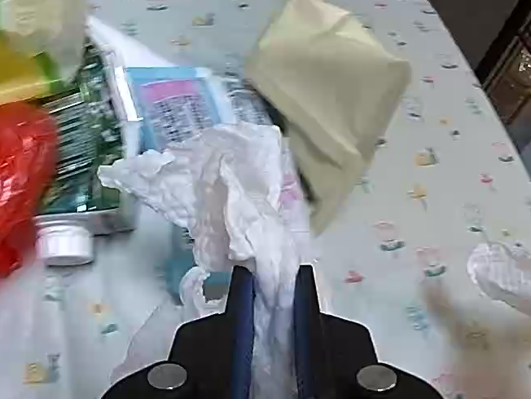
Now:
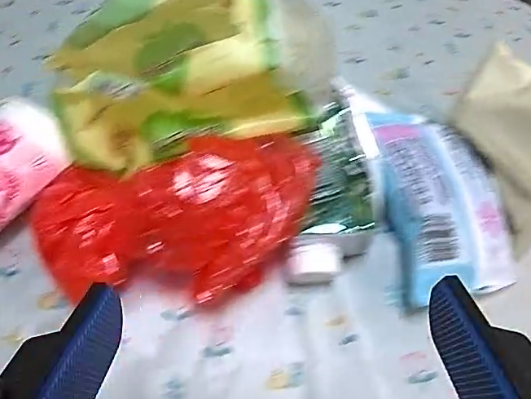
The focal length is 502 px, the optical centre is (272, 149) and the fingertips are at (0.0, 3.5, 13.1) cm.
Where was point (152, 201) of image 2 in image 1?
out of view
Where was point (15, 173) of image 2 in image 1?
out of view
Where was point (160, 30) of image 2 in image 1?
out of view
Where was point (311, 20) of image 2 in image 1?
out of view
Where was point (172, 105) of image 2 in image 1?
out of view
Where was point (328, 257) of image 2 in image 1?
[74, 238]
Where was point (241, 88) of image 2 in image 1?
out of view
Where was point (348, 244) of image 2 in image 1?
[94, 223]
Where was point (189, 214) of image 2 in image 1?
out of view
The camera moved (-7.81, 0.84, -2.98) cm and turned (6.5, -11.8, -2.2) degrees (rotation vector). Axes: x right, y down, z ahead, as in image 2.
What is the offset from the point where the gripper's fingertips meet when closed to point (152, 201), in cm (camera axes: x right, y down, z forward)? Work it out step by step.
Match in image 1: out of view, so can't triangulate
Depth by eye ~ 22.6 cm
Right of the camera = (x - centre x) * depth / focal length = (152 - 272) * 22.6 / 502 = -5.4 cm
Down from the camera = (y - centre y) * depth / focal length = (201 - 149) * 22.6 / 502 = 2.3 cm
From the fingertips = (right, down, depth) - fingertips = (-5.4, 2.3, 22.6) - (0.0, 3.5, 13.1) = (-5.4, -1.2, 9.5) cm
Between the fingers? no
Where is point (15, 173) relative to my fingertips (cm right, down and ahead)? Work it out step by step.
Match in image 1: out of view, so can't triangulate
Depth by eye ~ 26.7 cm
Right of the camera ~ -15.1 cm
Down from the camera ~ 1.4 cm
From the fingertips = (right, down, depth) - fingertips = (-15.1, 1.4, 26.7) - (0.0, 3.5, 13.1) = (-15.1, -2.1, 13.6) cm
Between the fingers? no
